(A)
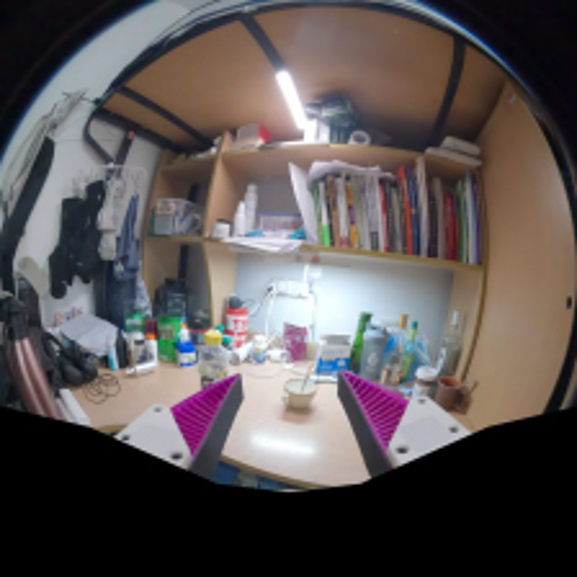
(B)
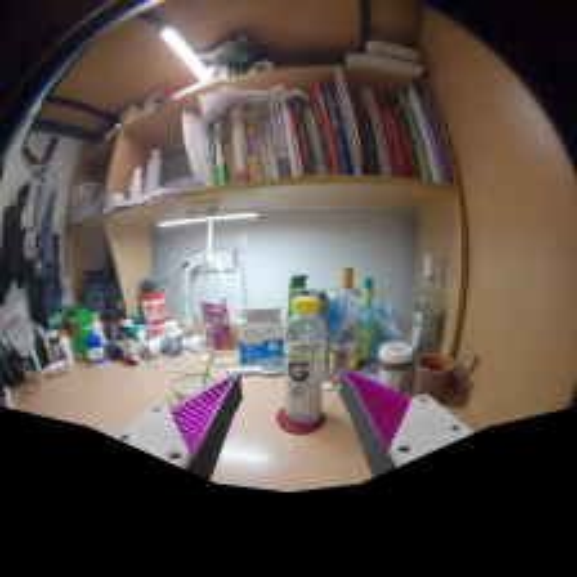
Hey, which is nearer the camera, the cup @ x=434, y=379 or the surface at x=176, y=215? The cup @ x=434, y=379
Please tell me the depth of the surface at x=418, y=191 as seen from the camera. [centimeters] 42cm
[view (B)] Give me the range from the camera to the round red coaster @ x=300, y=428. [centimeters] 36cm
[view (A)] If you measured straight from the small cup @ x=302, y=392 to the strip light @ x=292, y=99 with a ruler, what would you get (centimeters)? 94cm
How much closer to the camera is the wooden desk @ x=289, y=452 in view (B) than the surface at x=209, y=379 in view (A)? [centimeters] 14cm
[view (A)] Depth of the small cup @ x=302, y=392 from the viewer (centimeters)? 62cm
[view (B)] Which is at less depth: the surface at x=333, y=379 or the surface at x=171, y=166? The surface at x=333, y=379
